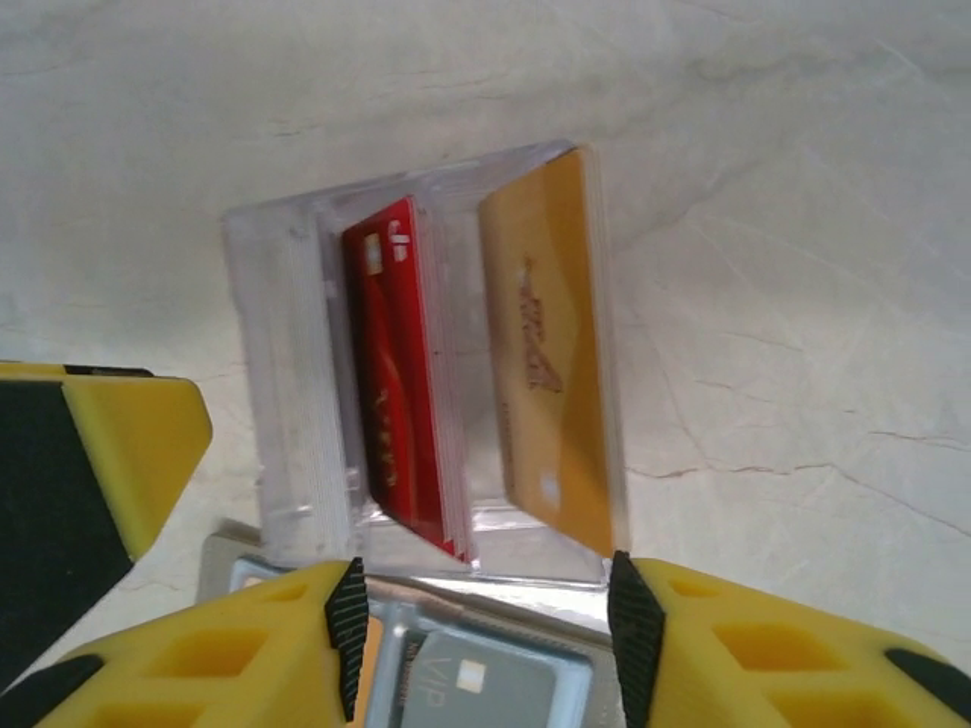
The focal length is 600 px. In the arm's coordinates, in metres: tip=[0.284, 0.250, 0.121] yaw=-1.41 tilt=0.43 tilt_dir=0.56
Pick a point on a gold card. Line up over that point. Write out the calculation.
Gold card: pixel (557, 433)
Where the gripper would land: (528, 489)
Gap right in the picture ≈ 0.008 m
Gap up in the picture ≈ 0.017 m
Picture right, in the arm's axes = (cos(yaw), sin(yaw)) = (cos(-1.41), sin(-1.41)) = (0.160, -0.987)
Picture up, in the arm's axes = (-sin(yaw), cos(yaw)) = (0.987, 0.160)
Move = gap right × picture right + gap up × picture up = 0.008 × (0.160, -0.987) + 0.017 × (0.987, 0.160) = (0.018, -0.005) m
Goal = tip + move = (0.284, 0.250) + (0.018, -0.005) = (0.302, 0.245) m
Distance to move = √(0.018² + (-0.005)²) = 0.019 m
Lined up before the move (within 0.02 m)? 0.019 < 0.02, so yes
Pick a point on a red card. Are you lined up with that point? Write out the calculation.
Red card: pixel (383, 249)
Where the gripper would land: (528, 489)
Gap right in the picture ≈ -0.037 m
Gap up in the picture ≈ 0.063 m
Picture right, in the arm's axes = (cos(yaw), sin(yaw)) = (cos(-1.41), sin(-1.41)) = (0.160, -0.987)
Picture up, in the arm's axes = (-sin(yaw), cos(yaw)) = (0.987, 0.160)
Move = gap right × picture right + gap up × picture up = -0.037 × (0.160, -0.987) + 0.063 × (0.987, 0.160) = (0.056, 0.047) m
Goal = tip + move = (0.284, 0.250) + (0.056, 0.047) = (0.340, 0.297) m
Distance to move = √(0.056² + 0.047²) = 0.073 m
Lined up (within 0.02 m)? 0.073 ≥ 0.02, so no
